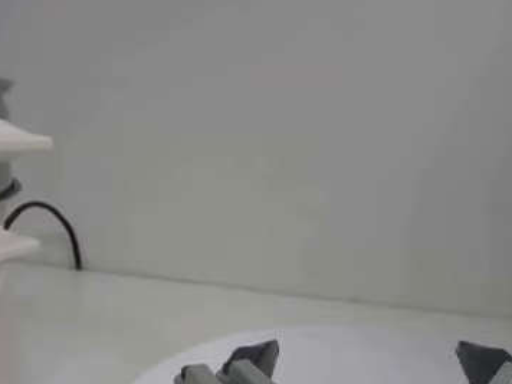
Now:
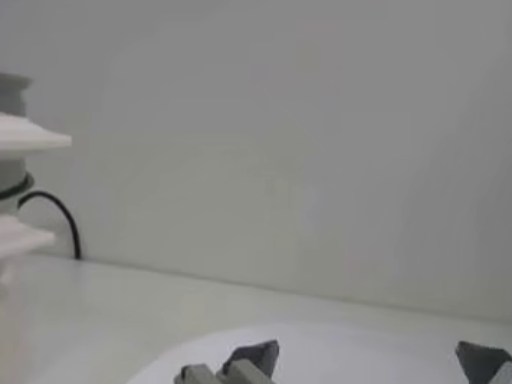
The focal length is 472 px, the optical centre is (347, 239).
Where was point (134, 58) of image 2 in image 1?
[127, 63]
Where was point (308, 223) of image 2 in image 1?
[309, 223]
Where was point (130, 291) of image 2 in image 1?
[130, 299]
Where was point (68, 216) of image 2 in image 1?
[67, 226]
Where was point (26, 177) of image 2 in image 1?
[12, 183]
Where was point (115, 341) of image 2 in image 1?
[114, 350]
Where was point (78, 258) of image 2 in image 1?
[78, 268]
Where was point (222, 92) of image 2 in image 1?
[216, 94]
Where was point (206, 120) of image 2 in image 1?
[201, 122]
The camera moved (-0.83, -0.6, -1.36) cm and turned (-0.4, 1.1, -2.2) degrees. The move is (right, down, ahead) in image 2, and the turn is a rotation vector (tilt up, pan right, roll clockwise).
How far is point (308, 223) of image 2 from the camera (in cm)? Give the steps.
Same point in image 1: (309, 223)
Lens distortion: small
With the camera's turn undone = (309, 223) rotated by (0.4, -1.1, 2.2) degrees = (301, 218)
Disparity in x = 301 - 308 = -7 px, too small to triangulate
Estimated depth ≈ 59.5 cm
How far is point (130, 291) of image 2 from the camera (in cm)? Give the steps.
Same point in image 1: (130, 299)
Lens distortion: small
With the camera's turn undone = (130, 299) rotated by (0.4, -1.1, 2.2) degrees = (117, 288)
Disparity in x = 117 - 130 = -13 px
Pixels from centre = 117 - 347 = -230 px
Depth = (focal length * move right - pixels from centre * move ahead) / disparity = (472 * (-0.83) - (-230) * (-1.36)) / (-13) = (-391.76 - 312.8) / (-13) = -704.56 / (-13) = 54.2 cm
